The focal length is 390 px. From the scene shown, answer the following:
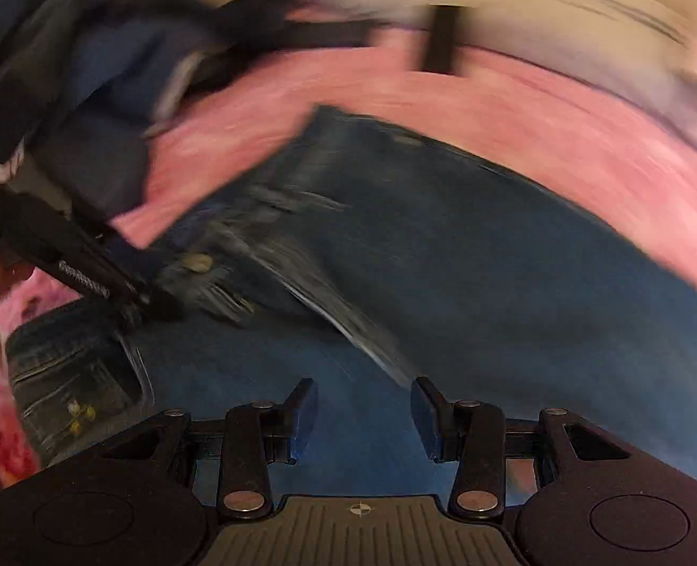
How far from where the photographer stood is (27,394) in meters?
0.213

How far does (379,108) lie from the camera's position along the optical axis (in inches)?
16.35

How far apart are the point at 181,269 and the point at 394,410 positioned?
181 millimetres

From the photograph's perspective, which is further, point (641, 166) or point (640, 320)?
point (641, 166)

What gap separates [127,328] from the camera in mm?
250

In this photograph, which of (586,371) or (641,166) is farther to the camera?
(641,166)

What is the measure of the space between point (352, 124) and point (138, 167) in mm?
226

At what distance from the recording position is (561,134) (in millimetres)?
385

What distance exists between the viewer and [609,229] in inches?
10.86

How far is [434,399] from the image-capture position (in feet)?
0.325

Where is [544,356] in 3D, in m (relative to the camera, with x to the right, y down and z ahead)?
(0.124, 0.046, 0.226)

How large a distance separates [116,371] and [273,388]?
0.375 ft

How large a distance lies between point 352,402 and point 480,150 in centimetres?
29.1

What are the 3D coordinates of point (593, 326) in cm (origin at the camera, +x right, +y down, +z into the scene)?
(16.8, 3.0, 23.4)

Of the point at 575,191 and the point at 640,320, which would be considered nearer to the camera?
the point at 640,320

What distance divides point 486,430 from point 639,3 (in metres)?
0.716

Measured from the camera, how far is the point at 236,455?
6.9 cm

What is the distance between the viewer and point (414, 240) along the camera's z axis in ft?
0.916

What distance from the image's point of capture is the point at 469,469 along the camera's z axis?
6.4 cm

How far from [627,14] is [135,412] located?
30.09 inches

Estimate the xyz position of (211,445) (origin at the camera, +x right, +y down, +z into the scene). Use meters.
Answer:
(-0.031, 0.036, 0.080)
